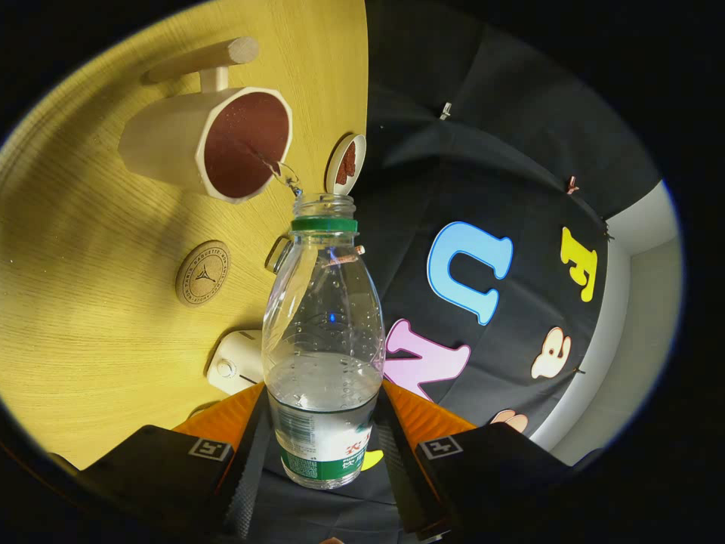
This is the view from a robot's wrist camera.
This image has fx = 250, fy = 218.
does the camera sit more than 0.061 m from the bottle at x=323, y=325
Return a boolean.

True

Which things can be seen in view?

Bottle, mug, coaster, small dish, colorful letters, black cloth, wooden surface, gripper fingers

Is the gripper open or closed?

Closed around an object

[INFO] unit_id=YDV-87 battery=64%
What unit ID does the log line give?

The unit ID is YDV-87.

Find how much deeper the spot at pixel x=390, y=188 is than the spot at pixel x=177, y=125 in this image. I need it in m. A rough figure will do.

0.72 m.

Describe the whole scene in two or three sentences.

A gripper holds a clear plastic bottle with some liquid in it, its open neck close to a mug with a reddish inside. The mug is on a pale wooden surface along with a round coaster and a few other small items. Behind them is a black cloth backdrop decorated with colorful letters.

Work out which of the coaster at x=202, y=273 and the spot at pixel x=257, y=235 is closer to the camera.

The coaster at x=202, y=273.

